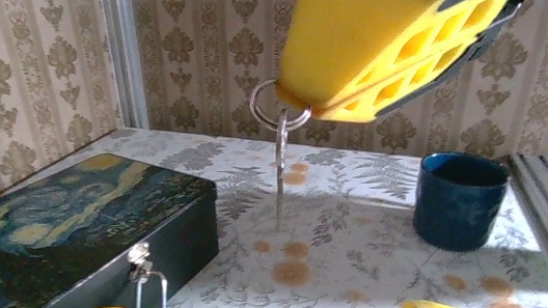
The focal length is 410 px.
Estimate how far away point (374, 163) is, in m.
0.658
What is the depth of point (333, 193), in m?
0.571
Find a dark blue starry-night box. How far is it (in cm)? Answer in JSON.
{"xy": [56, 228], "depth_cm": 34.9}
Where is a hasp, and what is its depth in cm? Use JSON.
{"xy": [139, 257], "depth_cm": 33.1}
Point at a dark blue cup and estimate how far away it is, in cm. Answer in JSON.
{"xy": [460, 199], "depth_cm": 41.2}
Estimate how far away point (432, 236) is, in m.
0.452
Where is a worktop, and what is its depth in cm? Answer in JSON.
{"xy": [366, 281], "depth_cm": 40.6}
